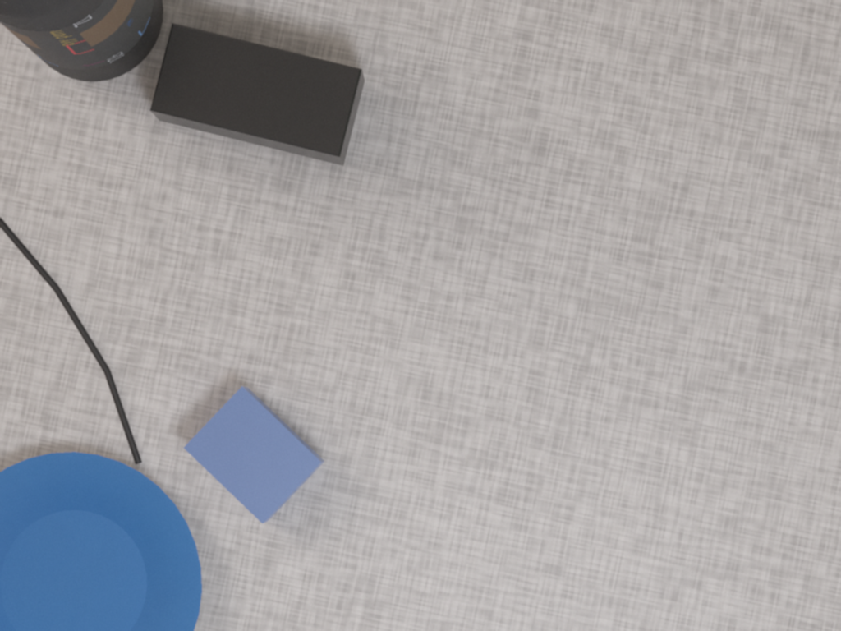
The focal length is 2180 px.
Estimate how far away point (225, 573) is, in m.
1.163
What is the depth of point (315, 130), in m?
1.134
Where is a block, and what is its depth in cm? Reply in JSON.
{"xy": [258, 94], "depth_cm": 113.5}
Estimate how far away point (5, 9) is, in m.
0.988
